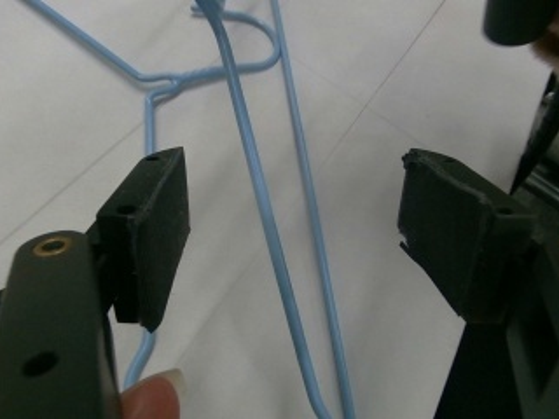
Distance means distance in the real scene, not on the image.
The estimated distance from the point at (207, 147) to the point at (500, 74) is 9in.
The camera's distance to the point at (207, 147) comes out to 8in.
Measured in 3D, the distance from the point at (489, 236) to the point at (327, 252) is 5in.
